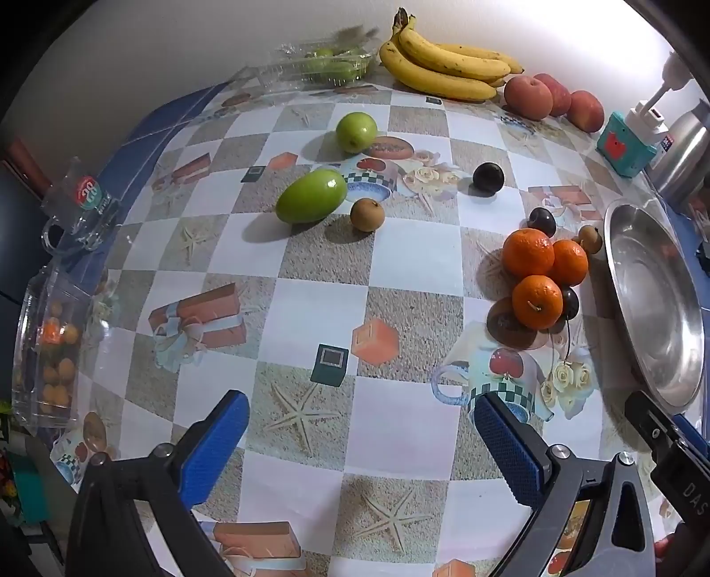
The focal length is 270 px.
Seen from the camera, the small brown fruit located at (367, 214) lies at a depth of 18.4 centimetres.
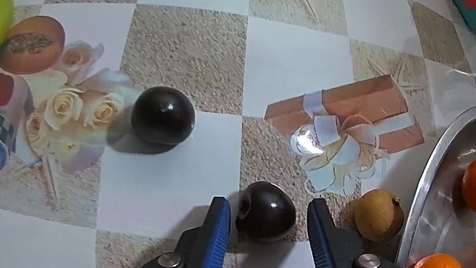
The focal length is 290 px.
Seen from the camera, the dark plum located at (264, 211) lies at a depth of 11.5 centimetres.
